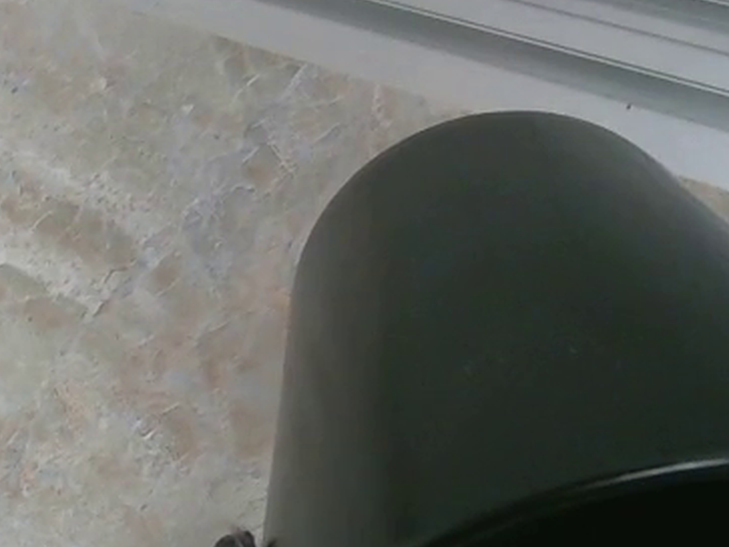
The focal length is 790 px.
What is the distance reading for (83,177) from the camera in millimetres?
209

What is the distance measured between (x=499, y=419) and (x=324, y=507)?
0.020 m

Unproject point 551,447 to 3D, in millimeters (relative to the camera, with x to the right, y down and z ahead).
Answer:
(16, 15, 69)

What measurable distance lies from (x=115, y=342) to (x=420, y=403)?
5.40 inches

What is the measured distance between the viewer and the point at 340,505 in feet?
0.253

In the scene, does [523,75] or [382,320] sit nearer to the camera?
[382,320]

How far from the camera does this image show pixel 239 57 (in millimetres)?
208

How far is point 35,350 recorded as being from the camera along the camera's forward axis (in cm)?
20.2

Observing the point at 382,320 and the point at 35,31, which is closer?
the point at 382,320

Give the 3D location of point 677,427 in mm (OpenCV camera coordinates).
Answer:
(26, 13, 68)

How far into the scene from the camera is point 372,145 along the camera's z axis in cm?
19.7

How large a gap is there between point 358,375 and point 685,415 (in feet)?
0.118

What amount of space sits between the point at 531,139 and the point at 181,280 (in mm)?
102

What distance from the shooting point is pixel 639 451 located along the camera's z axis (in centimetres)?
6.7

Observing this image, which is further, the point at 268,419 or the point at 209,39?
the point at 209,39

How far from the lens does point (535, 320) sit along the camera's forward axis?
85 mm

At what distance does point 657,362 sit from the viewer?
0.076m
